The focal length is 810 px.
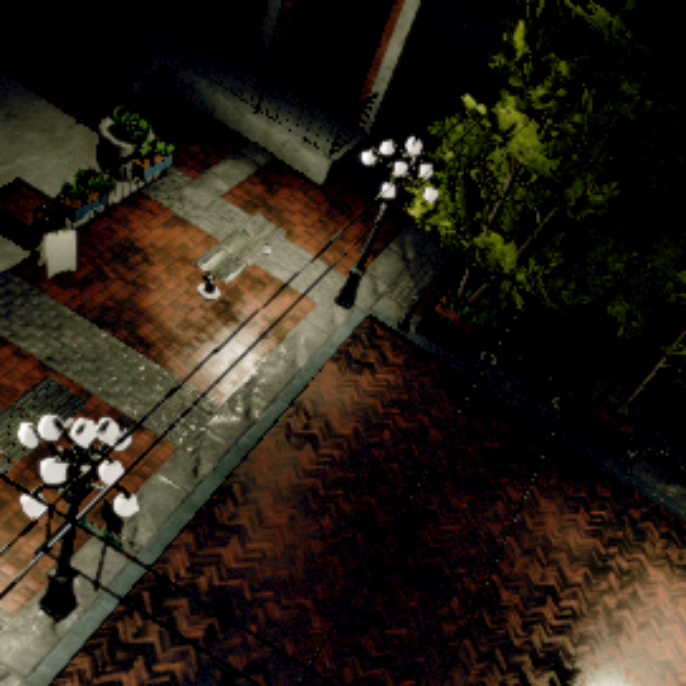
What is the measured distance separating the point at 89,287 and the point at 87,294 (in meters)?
0.21

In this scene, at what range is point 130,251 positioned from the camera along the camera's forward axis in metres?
16.0

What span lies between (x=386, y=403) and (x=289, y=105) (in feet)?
28.8

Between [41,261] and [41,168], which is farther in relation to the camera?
[41,168]

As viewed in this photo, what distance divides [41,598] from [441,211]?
921 cm

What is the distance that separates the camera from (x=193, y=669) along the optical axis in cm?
1045

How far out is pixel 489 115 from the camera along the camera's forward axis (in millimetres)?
13723

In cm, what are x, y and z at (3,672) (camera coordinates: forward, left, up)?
(954, 416, -403)

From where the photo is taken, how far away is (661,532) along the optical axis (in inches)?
616

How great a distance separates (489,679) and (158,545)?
18.0 feet

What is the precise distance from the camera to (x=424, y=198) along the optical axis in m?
15.2

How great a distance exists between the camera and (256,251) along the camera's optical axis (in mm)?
16356

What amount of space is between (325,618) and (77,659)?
356cm

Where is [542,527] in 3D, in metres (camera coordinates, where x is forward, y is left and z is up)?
(14.63, -3.75, -3.46)

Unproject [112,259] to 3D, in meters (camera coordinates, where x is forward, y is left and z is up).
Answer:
(15.69, 4.16, 1.38)

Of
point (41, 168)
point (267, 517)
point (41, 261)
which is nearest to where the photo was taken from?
point (267, 517)

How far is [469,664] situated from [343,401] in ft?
18.0

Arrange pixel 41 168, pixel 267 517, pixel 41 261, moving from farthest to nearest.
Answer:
pixel 41 168 > pixel 41 261 > pixel 267 517

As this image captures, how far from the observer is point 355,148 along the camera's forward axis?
20985mm

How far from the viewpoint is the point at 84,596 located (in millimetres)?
10609

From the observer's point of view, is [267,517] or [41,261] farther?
[41,261]

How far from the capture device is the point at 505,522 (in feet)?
47.2
